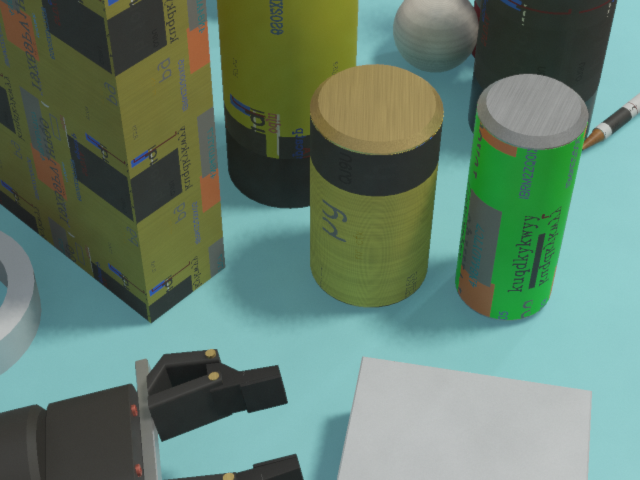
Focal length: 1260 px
Q1. Edge to edge, how wide is the can at pixel (518, 194)? Use centimeters. Tell me briefly.
A1. Around 5.1cm across.

Q2. Is the can at pixel (518, 194) or the ball the nearer one? Tell me briefly.
A2. Closer: the can

